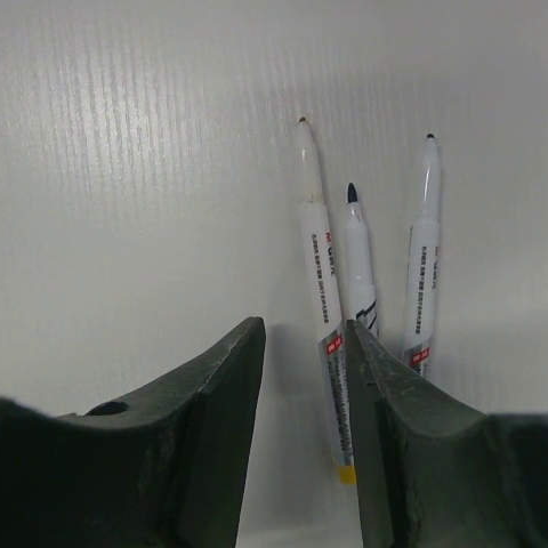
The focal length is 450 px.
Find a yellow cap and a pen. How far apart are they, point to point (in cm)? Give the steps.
Yellow cap: pixel (346, 473), depth ≈ 16.2 cm
Pen: pixel (419, 314), depth ≈ 16.1 cm
Offset across the image ≈ 6.4 cm
Depth offset = 16.2 − 16.1 = 0.1 cm
Distance = √(offset across the image² + depth offset²) = √(6.4² + 0.1²) = 6.4 cm
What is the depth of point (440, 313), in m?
0.164
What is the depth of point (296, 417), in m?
0.164
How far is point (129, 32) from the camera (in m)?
0.152
